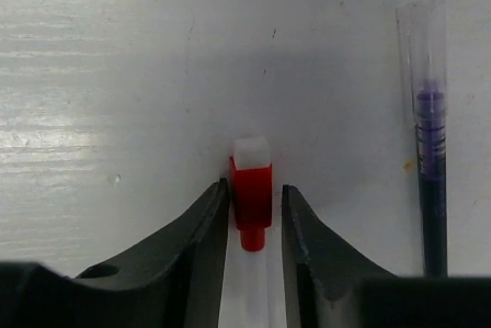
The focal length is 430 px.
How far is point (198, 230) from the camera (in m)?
0.10
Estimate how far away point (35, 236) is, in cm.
14.2
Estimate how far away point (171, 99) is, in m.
0.14
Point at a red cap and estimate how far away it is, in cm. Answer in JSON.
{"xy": [253, 182], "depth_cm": 14.1}
